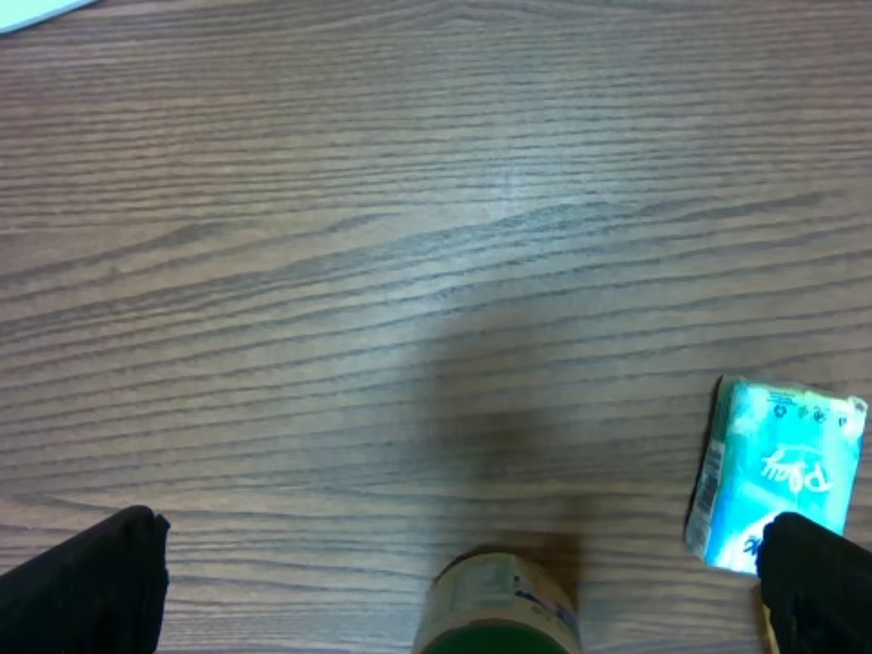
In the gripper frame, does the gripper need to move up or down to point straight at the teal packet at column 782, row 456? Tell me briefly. It's down in the gripper's frame.
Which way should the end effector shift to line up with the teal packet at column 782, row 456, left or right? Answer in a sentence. Measured against the claw, the teal packet at column 782, row 456 lies right.
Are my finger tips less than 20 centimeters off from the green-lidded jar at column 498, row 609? Yes
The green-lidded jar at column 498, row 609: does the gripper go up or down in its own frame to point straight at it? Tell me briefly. The gripper should go down.
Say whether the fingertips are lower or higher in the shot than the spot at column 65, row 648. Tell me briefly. In the shot, the fingertips appear higher than the spot at column 65, row 648.
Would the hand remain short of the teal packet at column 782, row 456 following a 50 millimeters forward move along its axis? Yes
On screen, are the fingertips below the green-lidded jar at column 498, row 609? No.
